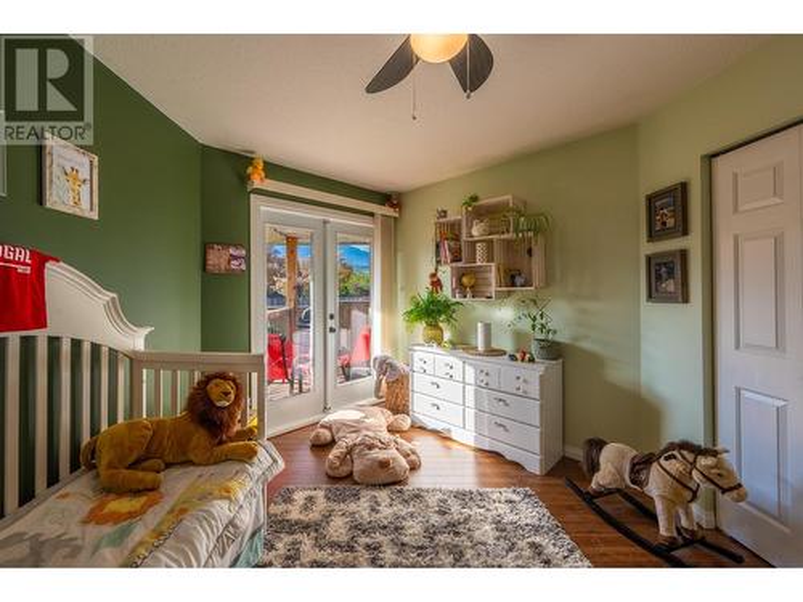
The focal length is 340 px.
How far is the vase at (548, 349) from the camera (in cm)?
253.1
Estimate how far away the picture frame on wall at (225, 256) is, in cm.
267.0
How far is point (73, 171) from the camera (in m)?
1.443
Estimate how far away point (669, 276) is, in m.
1.977
